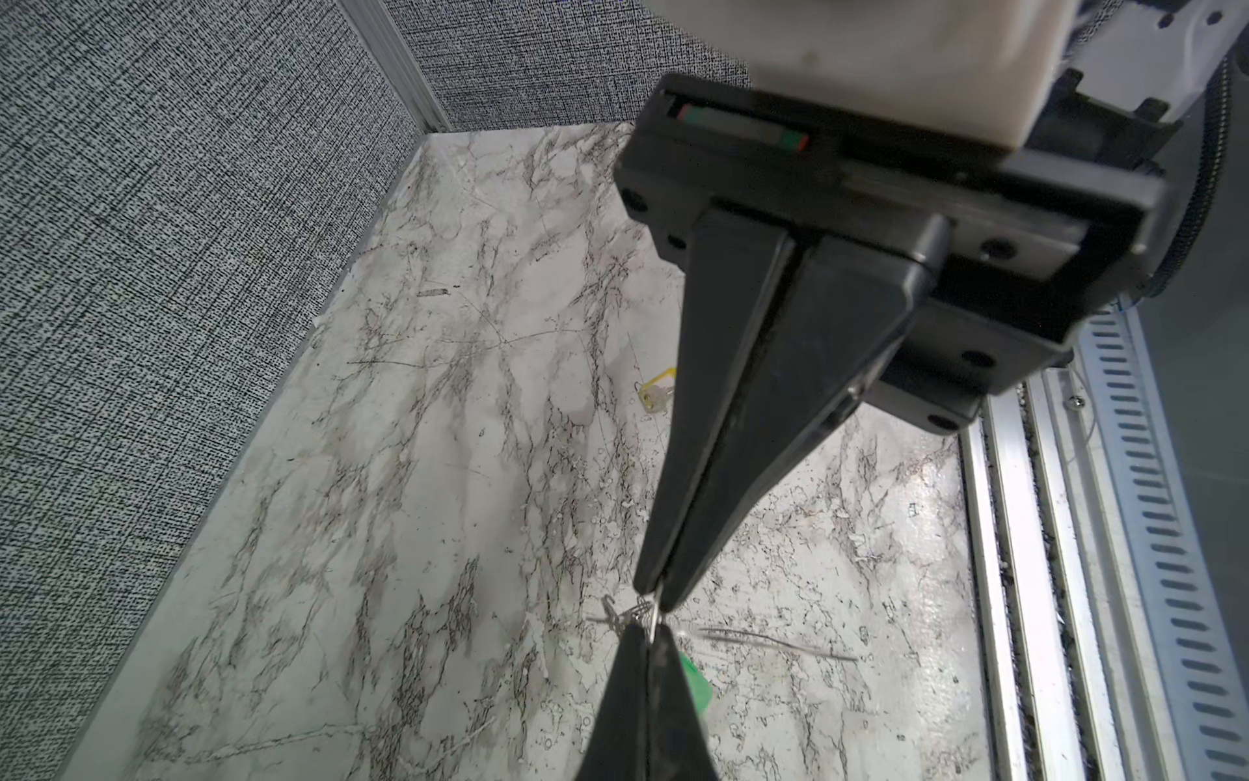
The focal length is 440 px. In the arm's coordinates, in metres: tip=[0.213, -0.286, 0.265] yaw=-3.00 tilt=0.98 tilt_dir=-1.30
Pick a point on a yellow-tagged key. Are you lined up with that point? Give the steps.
Yellow-tagged key: pixel (659, 386)
Where the gripper would land if it went straight down: (639, 654)
Error right in the picture: about -0.027 m, after correcting for the viewing angle (in raw pixels, the point is right of the landing spot)
Error up in the picture: about 0.214 m
Picture right, in the arm's axes = (cos(yaw), sin(yaw)) = (cos(-3.00), sin(-3.00)) = (-0.990, -0.141)
Picture up, in the arm's axes = (-sin(yaw), cos(yaw)) = (0.141, -0.990)
Move = error right * picture right + error up * picture up = -0.027 * (-0.990, -0.141) + 0.214 * (0.141, -0.990) = (0.057, -0.208) m
Target = tip + move = (0.213, -0.286) + (0.057, -0.208) = (0.270, -0.494) m
Distance to move = sqrt(0.057^2 + (-0.208)^2) = 0.216 m
Lined up (within 0.02 m)? 0.216 >= 0.02, so no
